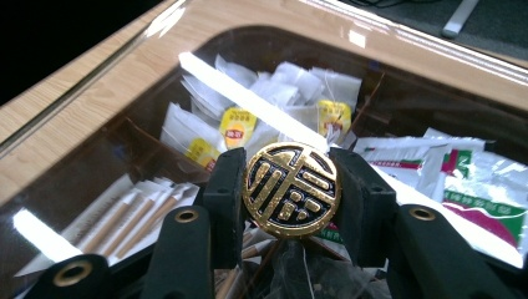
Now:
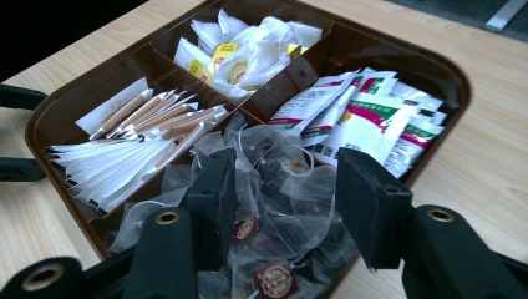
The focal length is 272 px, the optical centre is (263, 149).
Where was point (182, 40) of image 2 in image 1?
[173, 107]
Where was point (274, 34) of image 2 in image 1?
[300, 90]
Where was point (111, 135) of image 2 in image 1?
hidden
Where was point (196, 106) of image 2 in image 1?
hidden
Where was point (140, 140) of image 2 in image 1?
out of view
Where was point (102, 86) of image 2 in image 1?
[59, 197]
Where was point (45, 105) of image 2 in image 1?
moved
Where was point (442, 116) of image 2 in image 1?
out of view
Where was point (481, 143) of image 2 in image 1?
out of view
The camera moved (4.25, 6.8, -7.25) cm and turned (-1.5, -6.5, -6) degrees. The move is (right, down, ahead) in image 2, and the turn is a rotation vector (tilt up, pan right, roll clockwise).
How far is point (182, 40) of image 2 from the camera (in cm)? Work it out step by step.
In image 1: (173, 107)
Lens distortion: small
With the camera's turn undone = (173, 107) rotated by (1.5, 6.5, 6) degrees = (211, 94)
Shift in y = 94 - 40 = 54 px
Pixels from centre = 94 - 149 = -55 px
Depth = (focal length * move down - pixels from centre * move ahead) / shift = (272 * 6.8 - (-55) * (-7.25)) / 54 = (1849.6 - 398.75) / 54 = 1450.85 / 54 = 26.9 cm
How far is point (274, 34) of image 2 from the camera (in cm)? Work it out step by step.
In image 1: (300, 90)
Lens distortion: small
With the camera's turn undone = (300, 90) rotated by (1.5, 6.5, 6) degrees = (339, 87)
Shift in x = 339 - 274 = 65 px
Pixels from centre = 339 - 263 = 76 px
Depth = (focal length * move right - pixels from centre * move ahead) / shift = (272 * 4.25 - 76 * (-7.25)) / 65 = (1156 - (-551)) / 65 = 1707 / 65 = 26.3 cm
